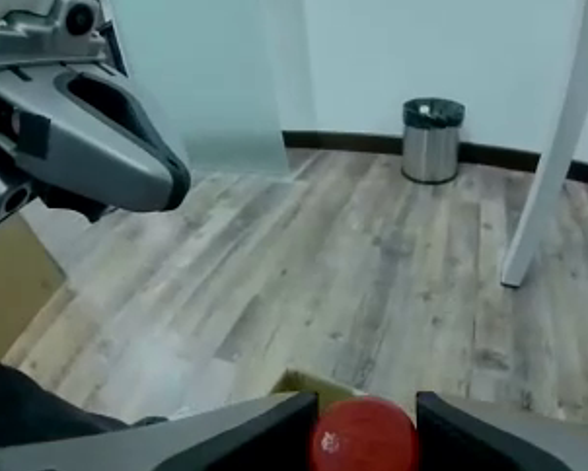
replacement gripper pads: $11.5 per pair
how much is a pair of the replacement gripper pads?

$11.5 per pair

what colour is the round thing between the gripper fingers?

It's red.

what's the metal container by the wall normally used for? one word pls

Trash

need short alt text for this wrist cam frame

Robot gripper above a wood-look floor

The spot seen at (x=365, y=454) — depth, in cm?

8.3

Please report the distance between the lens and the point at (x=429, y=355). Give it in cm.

57.4

